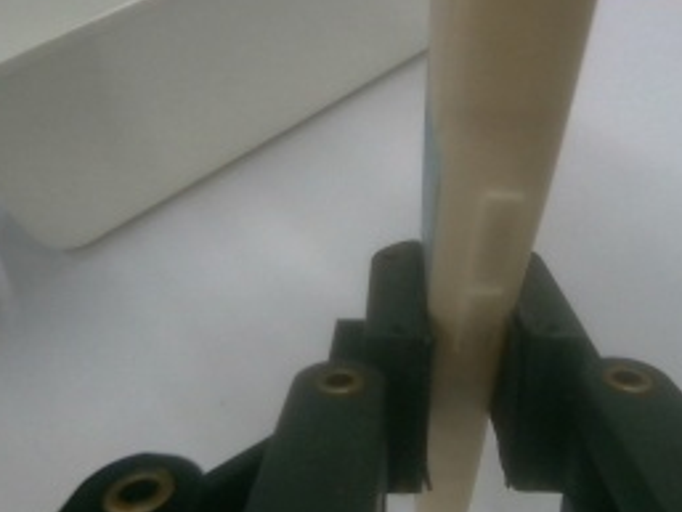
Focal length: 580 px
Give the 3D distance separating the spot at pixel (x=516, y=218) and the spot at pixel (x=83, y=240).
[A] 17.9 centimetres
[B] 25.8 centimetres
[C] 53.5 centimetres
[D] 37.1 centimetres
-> B
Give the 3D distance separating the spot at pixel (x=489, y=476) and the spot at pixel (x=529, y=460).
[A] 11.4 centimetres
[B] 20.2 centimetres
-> A
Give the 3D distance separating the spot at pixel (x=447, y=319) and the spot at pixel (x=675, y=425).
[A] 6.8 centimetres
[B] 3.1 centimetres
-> B
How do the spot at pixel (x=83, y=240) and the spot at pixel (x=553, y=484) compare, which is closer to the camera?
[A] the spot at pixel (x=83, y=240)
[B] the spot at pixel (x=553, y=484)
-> B
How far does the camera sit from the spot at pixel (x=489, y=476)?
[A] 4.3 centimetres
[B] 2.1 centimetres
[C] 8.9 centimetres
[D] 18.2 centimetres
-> D
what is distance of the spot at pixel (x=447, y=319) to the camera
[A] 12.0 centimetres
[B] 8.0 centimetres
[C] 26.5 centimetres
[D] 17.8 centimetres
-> B
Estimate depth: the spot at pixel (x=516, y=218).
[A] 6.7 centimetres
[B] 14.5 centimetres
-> A
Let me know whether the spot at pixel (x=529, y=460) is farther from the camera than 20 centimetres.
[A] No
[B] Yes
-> A
